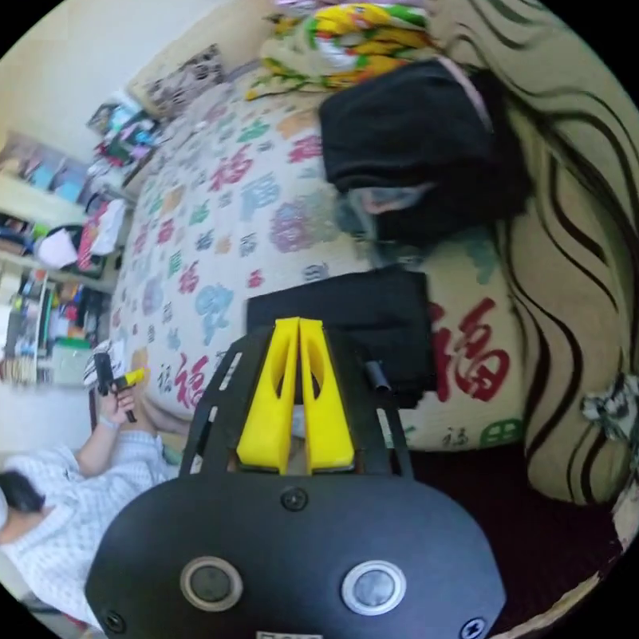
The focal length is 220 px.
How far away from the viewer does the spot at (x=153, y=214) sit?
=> 841mm from the camera.
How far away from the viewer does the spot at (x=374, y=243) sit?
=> 388mm from the camera.
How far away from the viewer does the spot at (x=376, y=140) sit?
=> 226mm from the camera.
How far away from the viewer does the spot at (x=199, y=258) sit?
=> 591mm from the camera.
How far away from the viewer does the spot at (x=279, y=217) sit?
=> 499mm from the camera.
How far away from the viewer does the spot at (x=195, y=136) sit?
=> 884mm from the camera.
